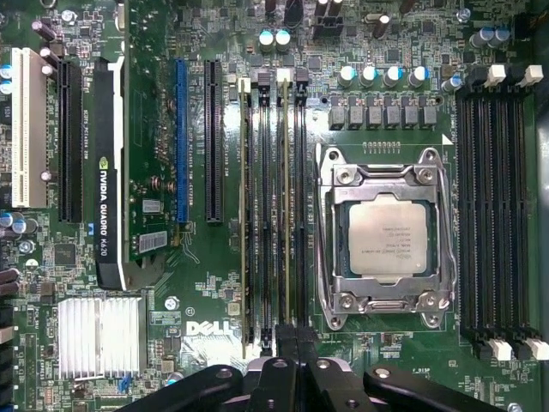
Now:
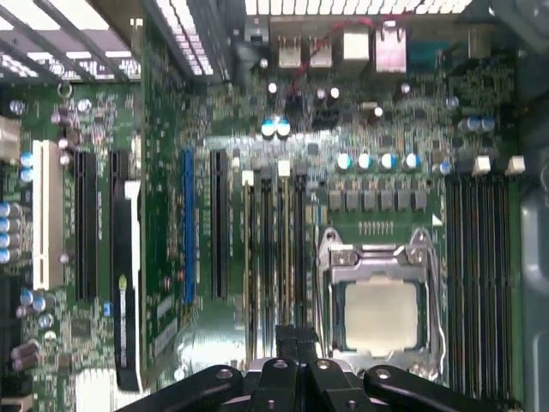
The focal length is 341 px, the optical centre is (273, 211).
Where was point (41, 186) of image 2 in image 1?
[21, 96]
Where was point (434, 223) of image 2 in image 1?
[444, 143]
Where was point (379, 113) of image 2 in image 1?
[386, 21]
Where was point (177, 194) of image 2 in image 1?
[168, 99]
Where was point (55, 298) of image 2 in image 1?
[37, 222]
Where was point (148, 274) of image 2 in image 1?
[132, 158]
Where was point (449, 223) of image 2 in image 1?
[460, 141]
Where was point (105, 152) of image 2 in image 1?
[91, 66]
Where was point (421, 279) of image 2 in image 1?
[431, 200]
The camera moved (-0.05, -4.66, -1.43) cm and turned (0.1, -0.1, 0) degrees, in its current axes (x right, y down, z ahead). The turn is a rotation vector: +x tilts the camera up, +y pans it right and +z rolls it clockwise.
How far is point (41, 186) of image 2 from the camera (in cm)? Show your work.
Same point in image 1: (21, 96)
Lens distortion: small
Corrected for the turn = (21, 96) rotated by (-0.1, 0.1, 0) degrees = (22, 97)
Disparity in y = 97 - 186 = -89 px
Pixels from centre = 97 - 211 = -114 px
Depth = (focal length · move down - pixels from centre · move ahead) / disparity = (341 · (-4.66) - (-114) · (-1.43)) / (-89) = (-1589.06 - 163.02) / (-89) = -1752.08 / (-89) = 19.7 cm
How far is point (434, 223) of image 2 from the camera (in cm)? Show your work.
Same point in image 1: (444, 143)
Lens distortion: small
Corrected for the turn = (444, 143) rotated by (-0.1, 0.1, 0) degrees = (445, 144)
Disparity in y = 144 - 223 = -79 px
Pixels from centre = 144 - 211 = -67 px
Depth = (focal length · move down - pixels from centre · move ahead) / disparity = (341 · (-4.66) - (-67) · (-1.43)) / (-79) = (-1589.06 - 95.81) / (-79) = -1684.87 / (-79) = 21.3 cm
